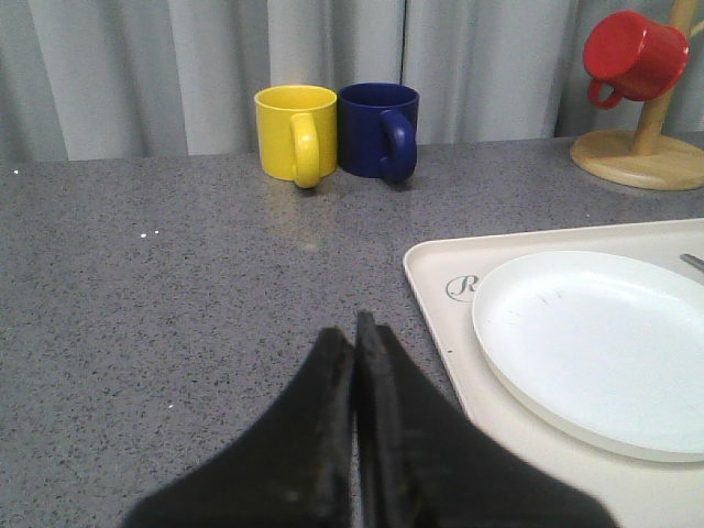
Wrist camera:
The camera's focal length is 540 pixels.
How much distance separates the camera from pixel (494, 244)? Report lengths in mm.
Roughly 463 mm.
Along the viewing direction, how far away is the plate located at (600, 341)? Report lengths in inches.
About 14 in from the camera.
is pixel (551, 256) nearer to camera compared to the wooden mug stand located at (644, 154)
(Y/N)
Y
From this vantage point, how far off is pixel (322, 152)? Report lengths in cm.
I'd say 57 cm.
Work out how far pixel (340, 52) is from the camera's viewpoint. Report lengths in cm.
63 cm or so.
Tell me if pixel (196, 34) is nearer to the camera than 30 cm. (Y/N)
N
